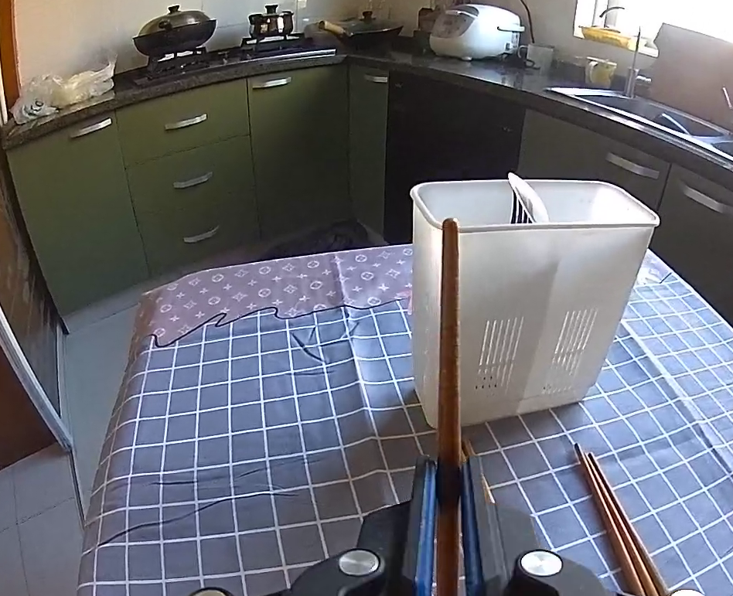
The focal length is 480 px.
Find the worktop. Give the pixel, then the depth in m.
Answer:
(264, 406), 0.350 m

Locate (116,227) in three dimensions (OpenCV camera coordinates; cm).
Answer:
(-91.0, -27.3, 154.4)

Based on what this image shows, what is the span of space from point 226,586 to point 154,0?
7.056 feet

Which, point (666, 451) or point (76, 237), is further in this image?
point (76, 237)

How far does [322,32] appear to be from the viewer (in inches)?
69.23

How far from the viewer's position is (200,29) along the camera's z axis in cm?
150.6

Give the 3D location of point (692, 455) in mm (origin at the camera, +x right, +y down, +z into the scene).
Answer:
(242, 115, 281)

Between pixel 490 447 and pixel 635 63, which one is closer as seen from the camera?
pixel 490 447

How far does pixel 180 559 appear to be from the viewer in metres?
0.25

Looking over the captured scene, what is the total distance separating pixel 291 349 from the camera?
0.40 meters

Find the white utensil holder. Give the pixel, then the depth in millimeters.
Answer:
(527, 305), 265 millimeters

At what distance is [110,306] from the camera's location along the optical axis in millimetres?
1673

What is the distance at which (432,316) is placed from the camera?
269 millimetres

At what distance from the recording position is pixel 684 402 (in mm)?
325

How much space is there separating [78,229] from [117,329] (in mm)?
405

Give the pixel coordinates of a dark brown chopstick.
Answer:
(448, 328)

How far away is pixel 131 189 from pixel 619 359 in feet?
5.29

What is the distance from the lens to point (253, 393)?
362 mm

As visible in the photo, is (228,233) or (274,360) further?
(228,233)

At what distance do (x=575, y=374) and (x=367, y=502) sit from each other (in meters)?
0.17
